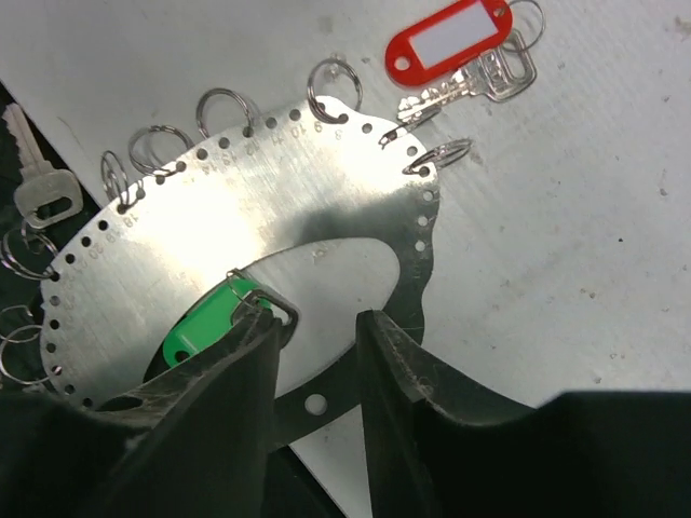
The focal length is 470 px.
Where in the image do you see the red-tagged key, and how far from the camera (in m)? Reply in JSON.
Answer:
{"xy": [448, 40], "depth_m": 0.175}

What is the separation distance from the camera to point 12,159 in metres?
0.19

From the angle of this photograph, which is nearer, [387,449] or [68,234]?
[387,449]

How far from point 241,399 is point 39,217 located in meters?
0.14

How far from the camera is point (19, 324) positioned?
0.19 meters

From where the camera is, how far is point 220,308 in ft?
0.61

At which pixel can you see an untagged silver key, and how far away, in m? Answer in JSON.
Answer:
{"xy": [35, 186], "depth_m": 0.184}

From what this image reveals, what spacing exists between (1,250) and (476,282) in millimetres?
194

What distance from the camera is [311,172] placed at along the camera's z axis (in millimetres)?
182

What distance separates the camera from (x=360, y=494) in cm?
18.9

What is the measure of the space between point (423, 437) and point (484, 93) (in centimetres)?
14.9

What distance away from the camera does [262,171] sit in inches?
7.18

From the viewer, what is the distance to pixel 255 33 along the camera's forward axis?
0.590 feet

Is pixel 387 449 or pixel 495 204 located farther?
pixel 495 204

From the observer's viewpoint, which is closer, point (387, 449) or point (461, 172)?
point (387, 449)

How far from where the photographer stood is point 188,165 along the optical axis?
0.18 metres

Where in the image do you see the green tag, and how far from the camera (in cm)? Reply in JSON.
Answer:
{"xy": [200, 327], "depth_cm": 18.7}

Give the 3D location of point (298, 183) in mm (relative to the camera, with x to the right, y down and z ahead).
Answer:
(-18, -29, 182)

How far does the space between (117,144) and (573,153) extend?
178mm

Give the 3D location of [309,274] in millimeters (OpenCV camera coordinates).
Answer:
(-14, 6, 185)

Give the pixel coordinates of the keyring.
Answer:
[245, 127]
